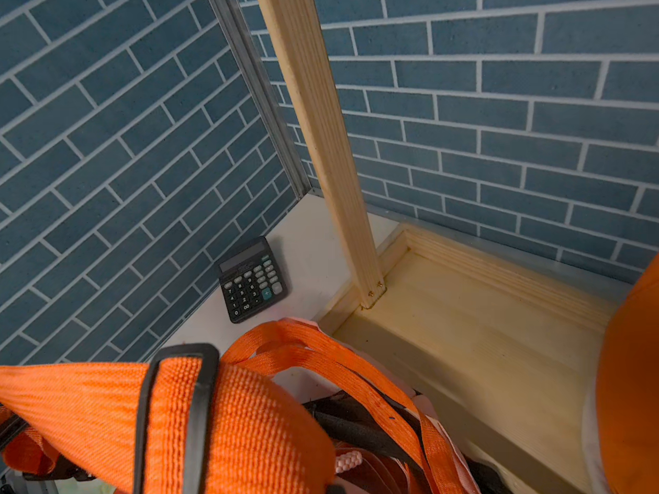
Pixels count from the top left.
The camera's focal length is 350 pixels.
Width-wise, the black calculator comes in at 0.12 m.
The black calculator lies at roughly 0.66 m from the camera.
